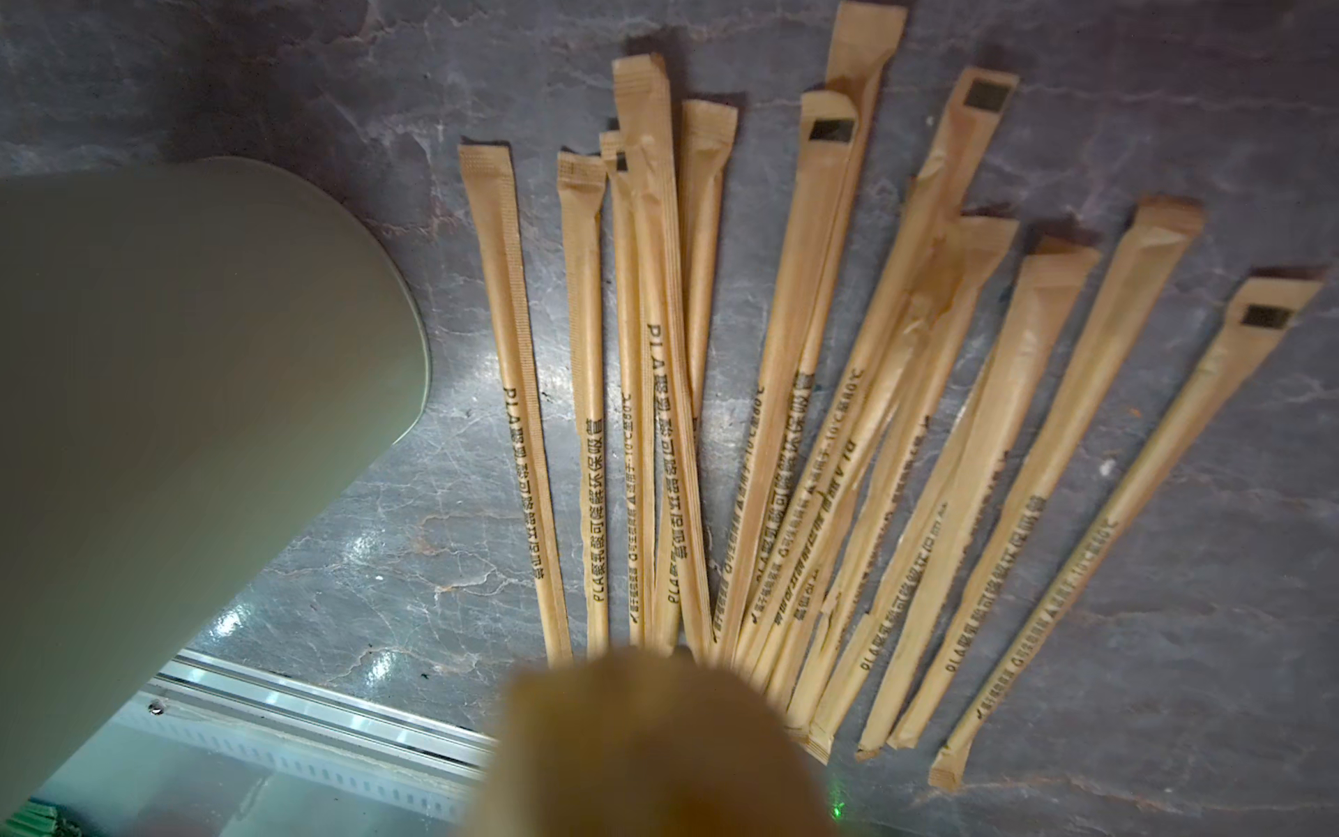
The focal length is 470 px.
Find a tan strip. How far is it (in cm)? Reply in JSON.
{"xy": [485, 161], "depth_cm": 13.7}
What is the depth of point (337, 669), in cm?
29.0
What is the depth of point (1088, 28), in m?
0.107
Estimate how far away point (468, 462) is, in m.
0.195
